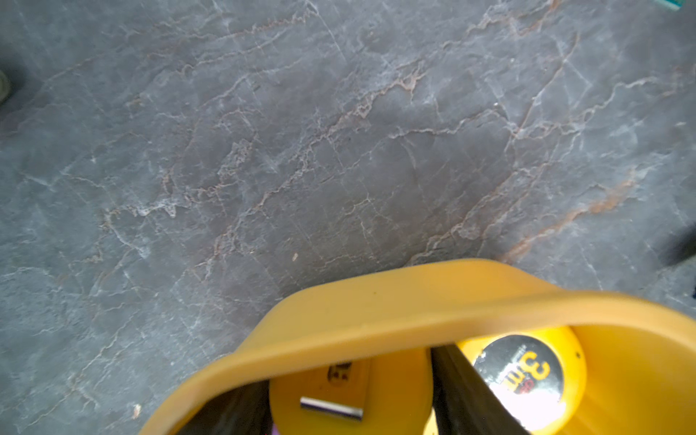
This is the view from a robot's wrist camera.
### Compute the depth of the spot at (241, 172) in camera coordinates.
11.2 centimetres

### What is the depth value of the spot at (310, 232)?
11.6 centimetres

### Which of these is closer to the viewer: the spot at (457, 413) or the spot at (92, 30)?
the spot at (457, 413)

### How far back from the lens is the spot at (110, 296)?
12.1 centimetres

